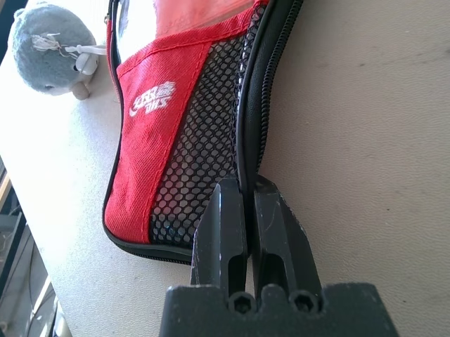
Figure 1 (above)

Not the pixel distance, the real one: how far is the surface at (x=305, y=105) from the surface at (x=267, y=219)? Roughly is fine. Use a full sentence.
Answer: From the surface at (x=305, y=105) to the surface at (x=267, y=219) it is 70 mm.
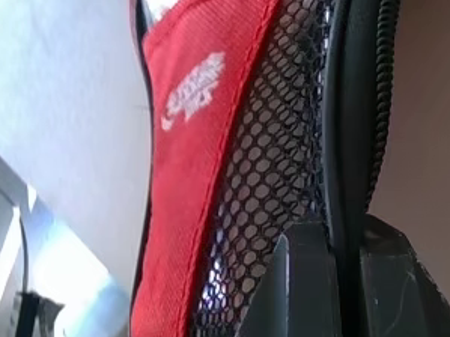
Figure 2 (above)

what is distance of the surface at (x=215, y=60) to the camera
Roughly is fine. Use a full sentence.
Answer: Looking through the camera, the surface at (x=215, y=60) is about 162 mm away.
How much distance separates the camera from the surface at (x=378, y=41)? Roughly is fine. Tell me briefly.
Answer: The surface at (x=378, y=41) sits 118 mm from the camera.
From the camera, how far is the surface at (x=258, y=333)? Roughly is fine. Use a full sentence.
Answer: Judging by eye, the surface at (x=258, y=333) is 90 mm from the camera.
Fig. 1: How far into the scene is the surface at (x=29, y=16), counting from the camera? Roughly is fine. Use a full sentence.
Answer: The distance from the camera to the surface at (x=29, y=16) is 245 mm.
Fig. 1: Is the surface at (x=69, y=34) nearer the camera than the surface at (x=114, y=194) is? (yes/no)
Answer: no
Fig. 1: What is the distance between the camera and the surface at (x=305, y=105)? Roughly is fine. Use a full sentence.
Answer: The camera sees the surface at (x=305, y=105) at a depth of 136 mm.
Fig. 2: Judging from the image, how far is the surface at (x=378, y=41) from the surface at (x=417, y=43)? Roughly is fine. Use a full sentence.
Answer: distance from the surface at (x=378, y=41) to the surface at (x=417, y=43) is roughly 96 mm
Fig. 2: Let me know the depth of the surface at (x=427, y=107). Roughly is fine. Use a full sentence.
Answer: Along the camera's viewing axis, the surface at (x=427, y=107) is 196 mm out.
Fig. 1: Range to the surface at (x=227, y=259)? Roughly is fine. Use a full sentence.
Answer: The distance from the camera to the surface at (x=227, y=259) is 79 mm.
